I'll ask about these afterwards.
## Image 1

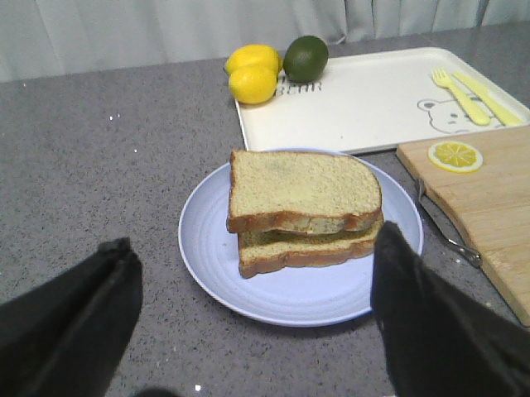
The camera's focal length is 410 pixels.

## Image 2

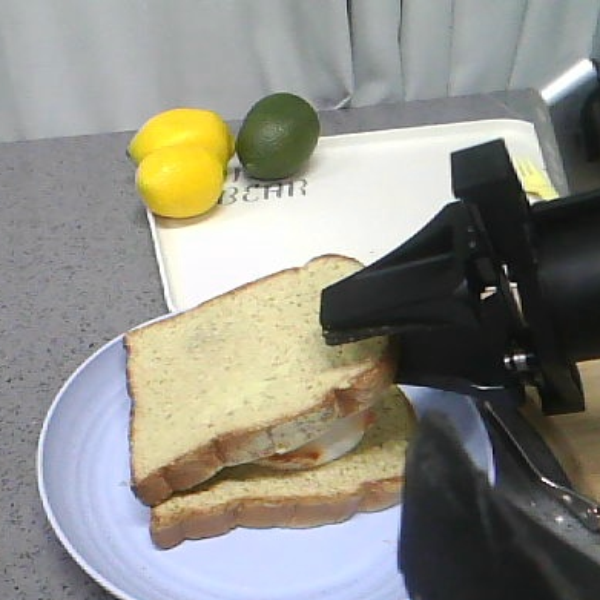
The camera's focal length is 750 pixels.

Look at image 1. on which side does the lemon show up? right
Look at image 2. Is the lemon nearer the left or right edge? left
